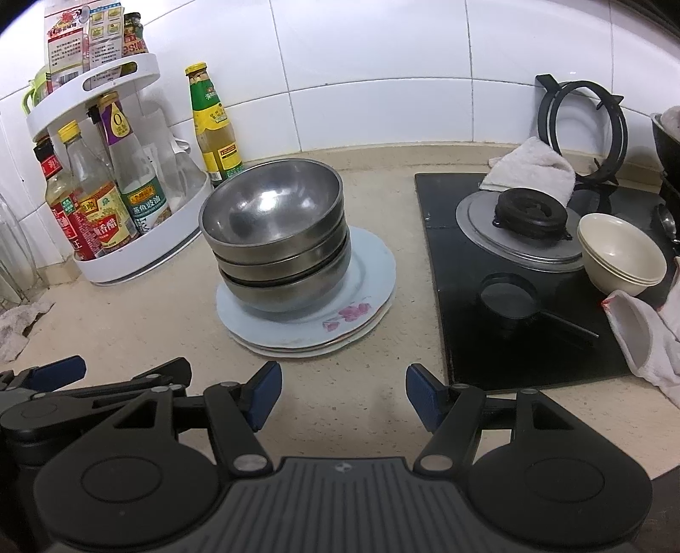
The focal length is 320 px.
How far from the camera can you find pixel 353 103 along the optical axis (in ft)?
1.60

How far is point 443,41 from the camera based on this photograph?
0.38m

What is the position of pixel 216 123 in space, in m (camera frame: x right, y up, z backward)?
(-0.217, 0.290, -0.458)

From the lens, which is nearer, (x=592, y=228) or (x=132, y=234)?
(x=592, y=228)

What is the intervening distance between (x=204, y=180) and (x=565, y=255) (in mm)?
568

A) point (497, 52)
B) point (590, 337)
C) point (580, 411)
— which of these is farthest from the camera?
point (497, 52)

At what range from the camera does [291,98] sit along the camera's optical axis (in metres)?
0.49

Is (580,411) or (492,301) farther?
(492,301)

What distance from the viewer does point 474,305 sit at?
0.888ft

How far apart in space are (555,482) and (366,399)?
19.4cm

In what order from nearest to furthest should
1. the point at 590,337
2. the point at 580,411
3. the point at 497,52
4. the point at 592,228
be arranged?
the point at 580,411 < the point at 590,337 < the point at 592,228 < the point at 497,52

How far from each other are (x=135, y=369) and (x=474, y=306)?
34.9cm

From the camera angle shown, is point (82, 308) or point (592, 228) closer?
point (592, 228)

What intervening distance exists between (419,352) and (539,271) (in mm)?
169

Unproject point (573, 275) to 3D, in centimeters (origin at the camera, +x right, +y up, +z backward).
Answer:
(25.3, 1.8, -27.8)

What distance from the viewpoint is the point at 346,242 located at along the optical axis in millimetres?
244

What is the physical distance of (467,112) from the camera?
0.47 m

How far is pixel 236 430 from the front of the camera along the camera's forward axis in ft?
0.22

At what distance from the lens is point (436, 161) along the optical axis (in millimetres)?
533

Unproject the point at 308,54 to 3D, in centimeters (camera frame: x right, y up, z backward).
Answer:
(-5.9, 40.8, -42.9)

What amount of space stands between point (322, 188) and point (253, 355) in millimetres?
158

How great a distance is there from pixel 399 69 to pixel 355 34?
97 mm

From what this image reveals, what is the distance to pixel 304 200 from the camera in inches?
10.00
